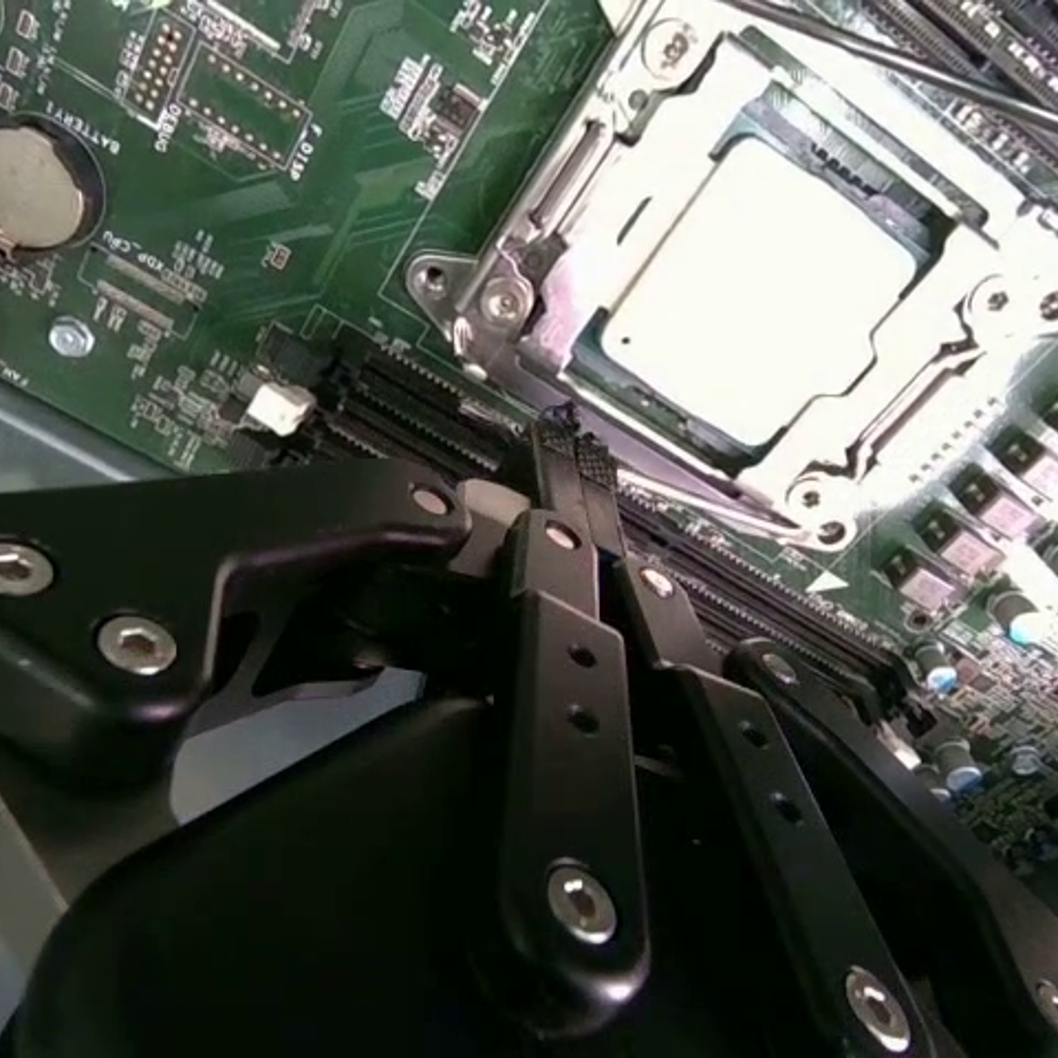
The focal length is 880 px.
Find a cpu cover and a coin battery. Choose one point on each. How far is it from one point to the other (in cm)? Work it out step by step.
Cpu cover: at (538, 232), depth ≈ 14.5 cm
Coin battery: at (27, 186), depth ≈ 14.5 cm
Difference in the image plane ≈ 8.6 cm
Depth difference = 14.5 - 14.5 = 0.0 cm
Straight-line distance = sqrt(difference in the image plane^2 + depth difference^2) = sqrt(8.6^2 + 0.0^2) = 8.6 cm
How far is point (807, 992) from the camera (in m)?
0.064
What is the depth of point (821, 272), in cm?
14.4
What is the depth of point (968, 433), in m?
0.165
